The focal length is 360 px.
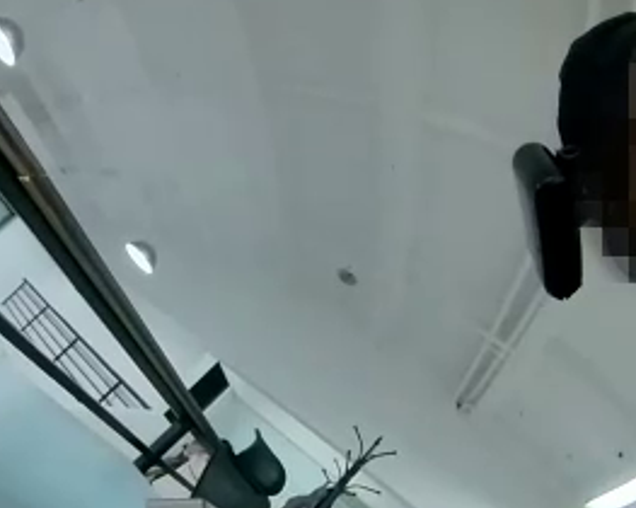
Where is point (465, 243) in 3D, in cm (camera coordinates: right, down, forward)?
(123.9, -12.7, 333.6)

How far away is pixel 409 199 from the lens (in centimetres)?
340.4

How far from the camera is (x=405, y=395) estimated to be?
14.290 ft

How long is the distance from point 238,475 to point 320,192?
9.724 feet

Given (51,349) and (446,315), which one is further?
(51,349)

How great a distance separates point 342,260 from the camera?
162.18 inches

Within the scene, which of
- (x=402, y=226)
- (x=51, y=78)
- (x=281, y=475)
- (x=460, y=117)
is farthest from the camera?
(x=51, y=78)

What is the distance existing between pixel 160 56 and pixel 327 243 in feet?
8.443

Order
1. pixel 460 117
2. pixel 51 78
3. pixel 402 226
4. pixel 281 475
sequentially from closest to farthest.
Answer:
pixel 281 475 < pixel 460 117 < pixel 402 226 < pixel 51 78

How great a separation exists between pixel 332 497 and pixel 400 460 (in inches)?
91.46

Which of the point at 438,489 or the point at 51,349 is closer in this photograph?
the point at 438,489

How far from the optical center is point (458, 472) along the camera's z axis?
3719mm

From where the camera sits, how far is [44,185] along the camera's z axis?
0.526 meters

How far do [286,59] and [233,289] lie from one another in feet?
10.113

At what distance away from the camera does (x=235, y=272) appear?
16.936ft

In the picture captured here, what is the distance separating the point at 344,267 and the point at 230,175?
1594 millimetres

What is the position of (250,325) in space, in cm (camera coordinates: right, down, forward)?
(-91.4, 97.4, 509.6)

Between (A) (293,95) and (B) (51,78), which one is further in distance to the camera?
(B) (51,78)

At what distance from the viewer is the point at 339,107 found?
128.43 inches

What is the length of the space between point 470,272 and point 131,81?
3.976 meters

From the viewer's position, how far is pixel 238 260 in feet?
16.271

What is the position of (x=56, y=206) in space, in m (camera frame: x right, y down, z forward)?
(-0.439, -0.114, 0.555)

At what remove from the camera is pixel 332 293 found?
446.0 centimetres
